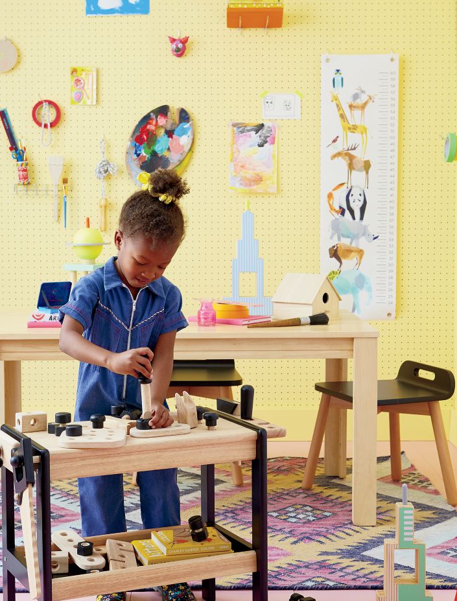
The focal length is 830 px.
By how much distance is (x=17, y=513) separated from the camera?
10.4 feet

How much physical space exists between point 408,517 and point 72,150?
2.65 meters

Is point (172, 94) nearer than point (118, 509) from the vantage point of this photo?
No

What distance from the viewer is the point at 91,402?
232 centimetres

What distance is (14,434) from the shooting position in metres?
1.92

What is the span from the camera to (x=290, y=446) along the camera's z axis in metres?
4.13

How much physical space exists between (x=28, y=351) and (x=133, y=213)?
99cm

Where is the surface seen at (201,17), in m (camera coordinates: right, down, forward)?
(-0.13, -1.40, 4.10)

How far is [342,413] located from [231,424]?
61.8 inches

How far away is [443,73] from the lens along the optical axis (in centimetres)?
415

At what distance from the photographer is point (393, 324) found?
4241 mm

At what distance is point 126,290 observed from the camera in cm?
229

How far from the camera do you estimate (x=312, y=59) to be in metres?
4.12

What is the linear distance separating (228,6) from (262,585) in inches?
110

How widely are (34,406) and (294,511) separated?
1.69 metres

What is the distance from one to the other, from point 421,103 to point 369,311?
108 centimetres

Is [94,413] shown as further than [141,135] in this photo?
No

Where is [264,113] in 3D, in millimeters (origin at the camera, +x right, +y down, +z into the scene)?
(182, -938, 4145)

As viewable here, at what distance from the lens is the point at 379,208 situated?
4.19 meters

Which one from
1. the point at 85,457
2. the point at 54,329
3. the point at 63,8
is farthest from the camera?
the point at 63,8

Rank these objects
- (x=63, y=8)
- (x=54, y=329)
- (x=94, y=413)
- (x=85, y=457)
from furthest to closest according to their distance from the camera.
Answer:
1. (x=63, y=8)
2. (x=54, y=329)
3. (x=94, y=413)
4. (x=85, y=457)

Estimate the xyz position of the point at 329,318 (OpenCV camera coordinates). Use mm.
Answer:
(403, 70, 3294)

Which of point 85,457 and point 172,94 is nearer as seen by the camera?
point 85,457
